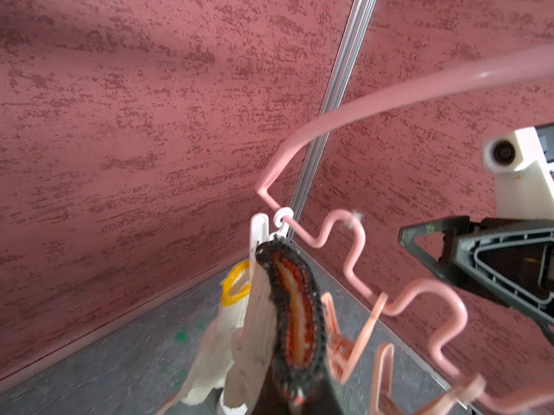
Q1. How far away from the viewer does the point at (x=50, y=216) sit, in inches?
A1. About 12.5 in.

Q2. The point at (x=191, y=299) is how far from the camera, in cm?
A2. About 55.6 cm.

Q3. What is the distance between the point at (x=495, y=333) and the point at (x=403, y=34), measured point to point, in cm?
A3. About 63.8 cm.

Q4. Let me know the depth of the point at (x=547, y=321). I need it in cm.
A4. About 13.7 cm.

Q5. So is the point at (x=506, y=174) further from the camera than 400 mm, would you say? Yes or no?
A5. No.

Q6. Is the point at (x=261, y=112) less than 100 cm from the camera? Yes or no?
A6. Yes.

